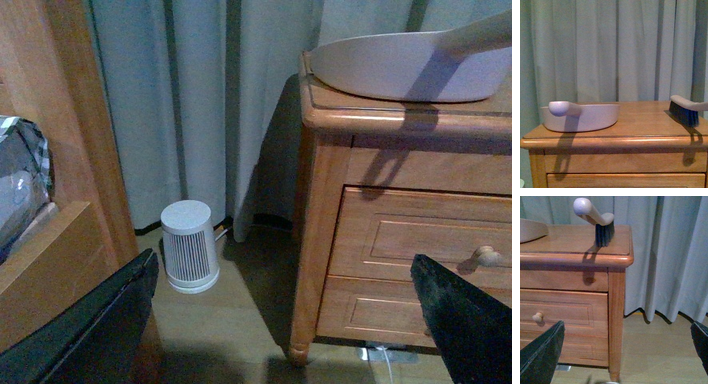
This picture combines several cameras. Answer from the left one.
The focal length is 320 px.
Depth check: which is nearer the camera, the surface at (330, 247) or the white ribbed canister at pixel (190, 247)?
the surface at (330, 247)
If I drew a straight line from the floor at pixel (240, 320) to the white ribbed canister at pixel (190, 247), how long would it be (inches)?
approx. 7.8 in
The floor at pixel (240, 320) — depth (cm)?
approx. 70.9 cm
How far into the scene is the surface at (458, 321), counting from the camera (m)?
approx. 0.081 m
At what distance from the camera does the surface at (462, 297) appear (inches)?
approx. 3.2 in
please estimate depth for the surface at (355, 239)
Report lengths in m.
approx. 0.419 m
